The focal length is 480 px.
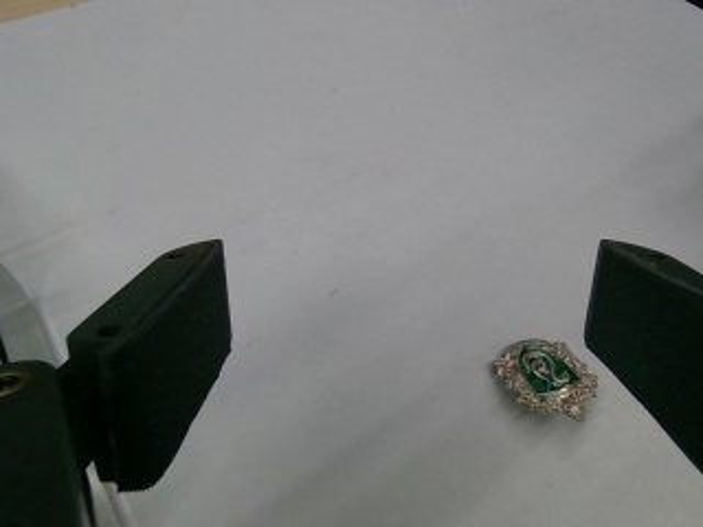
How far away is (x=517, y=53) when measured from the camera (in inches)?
12.16

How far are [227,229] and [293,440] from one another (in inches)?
3.90

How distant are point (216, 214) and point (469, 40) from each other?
21.1cm

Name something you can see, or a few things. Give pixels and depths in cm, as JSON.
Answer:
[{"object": "jewelled green brooch", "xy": [545, 376], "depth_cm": 17.5}]

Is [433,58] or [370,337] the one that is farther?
[433,58]

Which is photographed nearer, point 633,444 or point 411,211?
point 633,444

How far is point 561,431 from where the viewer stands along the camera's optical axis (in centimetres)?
17.0

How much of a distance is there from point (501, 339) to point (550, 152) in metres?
0.122

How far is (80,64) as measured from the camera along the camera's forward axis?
285 millimetres

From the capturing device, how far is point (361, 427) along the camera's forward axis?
0.170m

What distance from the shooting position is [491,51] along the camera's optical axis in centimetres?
30.9

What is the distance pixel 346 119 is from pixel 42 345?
0.582 ft

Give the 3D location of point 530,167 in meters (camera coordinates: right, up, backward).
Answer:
(0.095, 0.051, -0.248)

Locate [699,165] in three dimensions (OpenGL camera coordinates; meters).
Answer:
(0.196, 0.055, -0.256)

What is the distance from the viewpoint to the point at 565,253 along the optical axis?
217 mm

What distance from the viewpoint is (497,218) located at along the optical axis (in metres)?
0.227

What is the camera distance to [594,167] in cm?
25.0

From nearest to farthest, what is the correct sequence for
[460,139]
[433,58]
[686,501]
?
[686,501] < [460,139] < [433,58]
